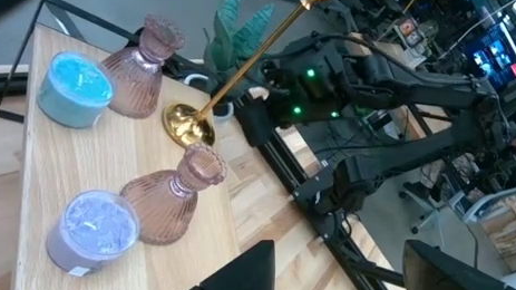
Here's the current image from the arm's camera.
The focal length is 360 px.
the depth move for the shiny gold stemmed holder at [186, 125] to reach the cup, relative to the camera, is closer
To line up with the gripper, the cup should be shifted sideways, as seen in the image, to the right.
